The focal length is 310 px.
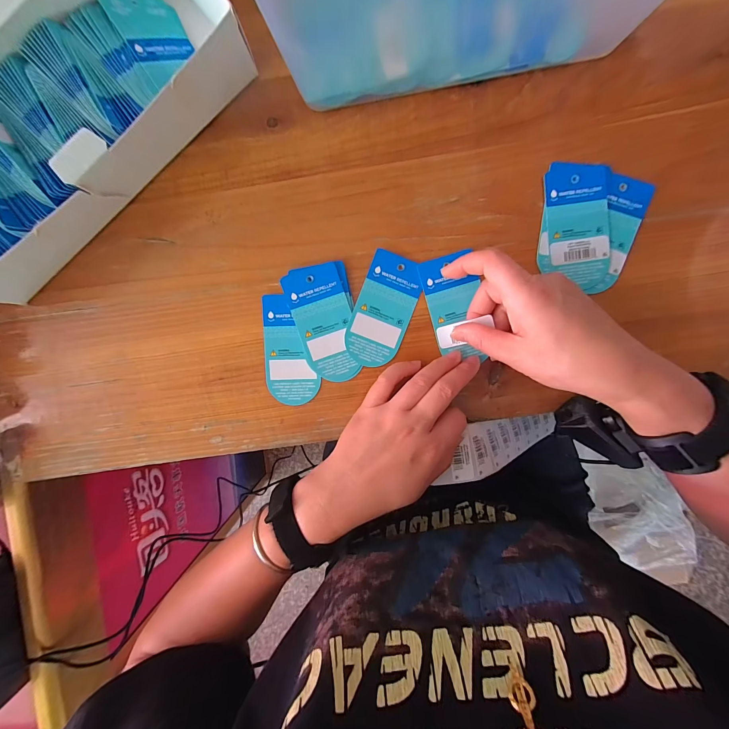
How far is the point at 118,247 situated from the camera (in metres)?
0.27

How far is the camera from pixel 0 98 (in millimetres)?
216

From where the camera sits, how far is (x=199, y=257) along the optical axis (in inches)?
10.31

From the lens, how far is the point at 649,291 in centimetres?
25.3

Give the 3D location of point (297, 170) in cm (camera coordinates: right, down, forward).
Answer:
(-5.5, -15.9, 25.6)

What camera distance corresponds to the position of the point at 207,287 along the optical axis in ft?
0.87

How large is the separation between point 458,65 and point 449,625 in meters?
0.39

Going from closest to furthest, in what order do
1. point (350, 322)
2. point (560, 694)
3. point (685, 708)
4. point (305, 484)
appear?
point (685, 708)
point (560, 694)
point (305, 484)
point (350, 322)

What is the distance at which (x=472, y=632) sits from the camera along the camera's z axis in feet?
0.60

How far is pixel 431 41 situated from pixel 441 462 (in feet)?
1.02

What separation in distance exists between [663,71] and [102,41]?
1.363 feet

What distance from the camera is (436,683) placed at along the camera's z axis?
169 millimetres

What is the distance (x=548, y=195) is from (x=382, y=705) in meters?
0.35

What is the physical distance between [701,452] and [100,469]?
454 mm

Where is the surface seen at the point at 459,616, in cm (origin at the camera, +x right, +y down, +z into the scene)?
(5.8, 15.3, 19.0)

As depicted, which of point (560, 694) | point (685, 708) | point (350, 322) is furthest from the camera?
point (350, 322)

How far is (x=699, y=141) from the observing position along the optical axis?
0.799ft

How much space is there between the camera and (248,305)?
266mm

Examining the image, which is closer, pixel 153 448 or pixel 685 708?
pixel 685 708

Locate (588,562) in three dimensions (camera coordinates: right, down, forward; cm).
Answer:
(14.1, 12.5, 19.7)

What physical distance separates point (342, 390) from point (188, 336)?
0.14m

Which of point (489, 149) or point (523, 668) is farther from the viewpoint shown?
point (489, 149)

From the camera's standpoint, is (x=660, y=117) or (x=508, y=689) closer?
(x=508, y=689)
